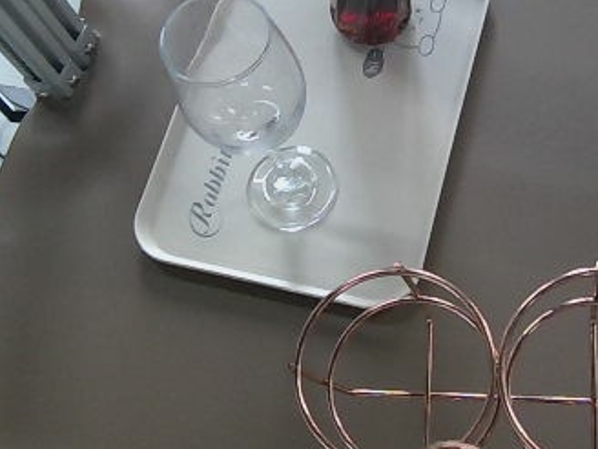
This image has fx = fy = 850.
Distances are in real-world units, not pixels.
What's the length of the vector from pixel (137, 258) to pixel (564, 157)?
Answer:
324 millimetres
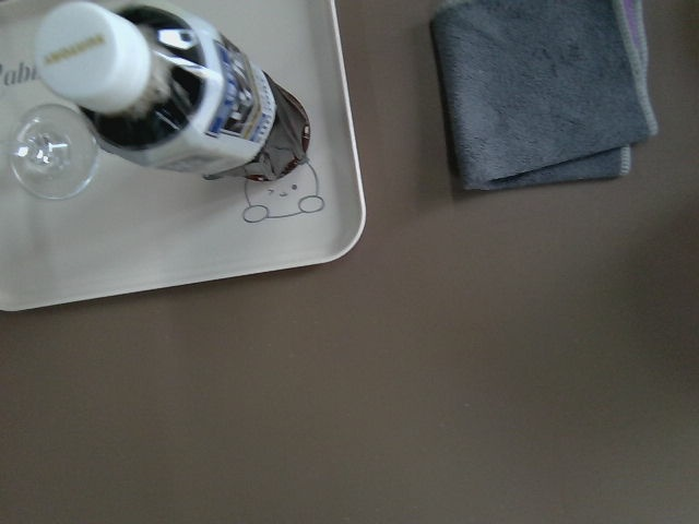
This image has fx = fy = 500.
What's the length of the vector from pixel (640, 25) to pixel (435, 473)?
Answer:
329 millimetres
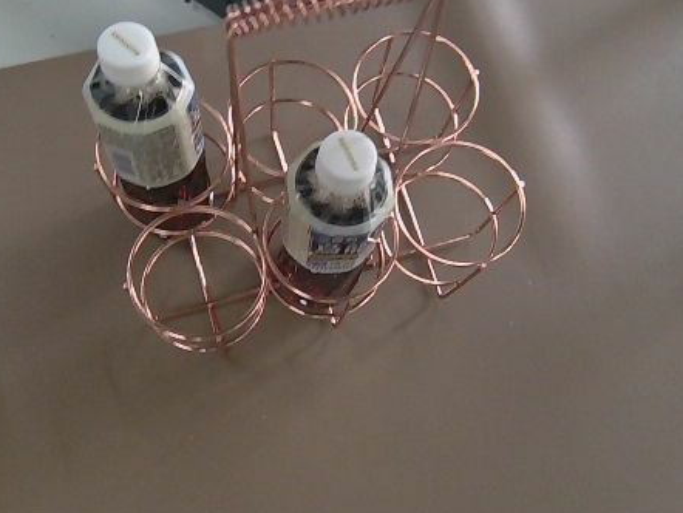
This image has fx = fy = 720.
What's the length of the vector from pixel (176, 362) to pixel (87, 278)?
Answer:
94 millimetres
